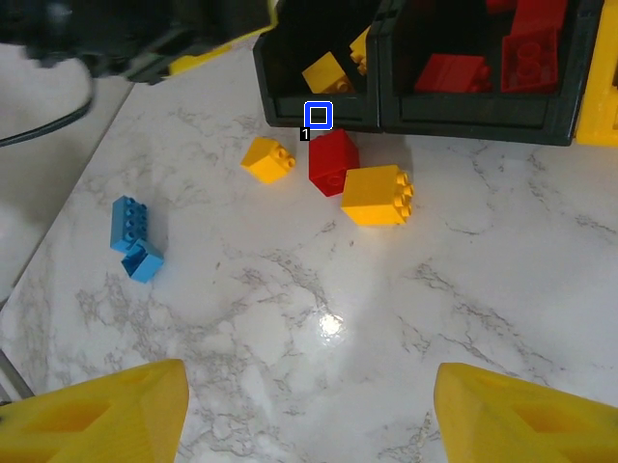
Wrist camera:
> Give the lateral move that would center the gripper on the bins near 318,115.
Roughly 0.5 cm right.
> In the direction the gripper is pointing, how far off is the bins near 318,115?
Looks like 26.1 cm.
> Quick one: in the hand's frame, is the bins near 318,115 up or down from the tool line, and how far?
The bins near 318,115 is 2.9 cm up.
